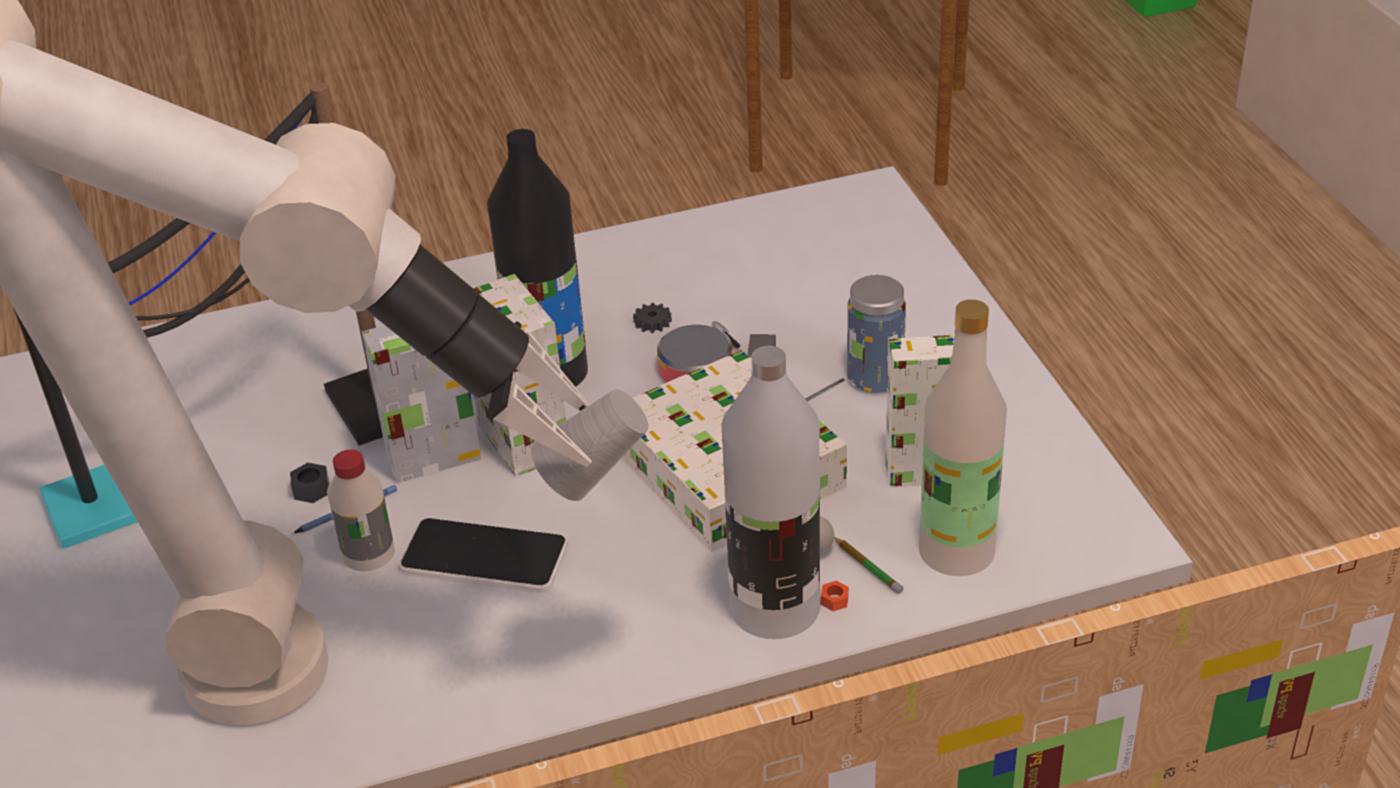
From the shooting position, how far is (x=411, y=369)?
1.86 m

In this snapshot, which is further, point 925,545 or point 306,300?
point 925,545

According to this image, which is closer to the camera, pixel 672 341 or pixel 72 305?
pixel 72 305

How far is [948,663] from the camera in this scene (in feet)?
4.40

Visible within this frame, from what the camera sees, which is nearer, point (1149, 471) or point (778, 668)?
point (778, 668)

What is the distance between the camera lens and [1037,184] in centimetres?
366.8

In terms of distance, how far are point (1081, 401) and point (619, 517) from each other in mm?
1464

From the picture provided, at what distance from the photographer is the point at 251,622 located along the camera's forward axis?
1.62 meters

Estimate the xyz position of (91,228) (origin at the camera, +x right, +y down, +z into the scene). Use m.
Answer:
(-1.234, -0.336, 3.697)

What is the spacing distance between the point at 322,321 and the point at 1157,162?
2.10 metres

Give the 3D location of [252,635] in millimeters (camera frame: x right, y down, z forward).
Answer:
(-400, 216, 1627)

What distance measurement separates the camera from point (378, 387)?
1857mm

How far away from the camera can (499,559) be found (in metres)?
1.83

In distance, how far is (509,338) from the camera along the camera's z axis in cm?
148.3

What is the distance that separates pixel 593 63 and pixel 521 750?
2.69 m

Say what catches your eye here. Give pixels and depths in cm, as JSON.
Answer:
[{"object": "can", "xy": [690, 350], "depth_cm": 203.9}, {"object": "gear", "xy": [652, 317], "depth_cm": 212.9}]

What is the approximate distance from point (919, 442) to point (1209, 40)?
2.55 meters

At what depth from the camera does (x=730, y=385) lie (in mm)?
1948
